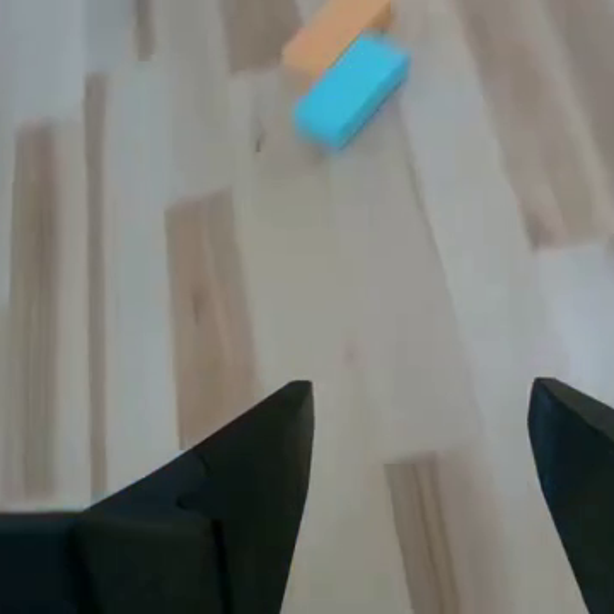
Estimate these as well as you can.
the tan plank near [214, 338] camera depth: 10.5 inches
the block near [357, 84] camera depth: 11.3 inches
the block near [357, 84] width estimate: 1.3 inches
physical length of the block near [357, 84]: 2.6 inches
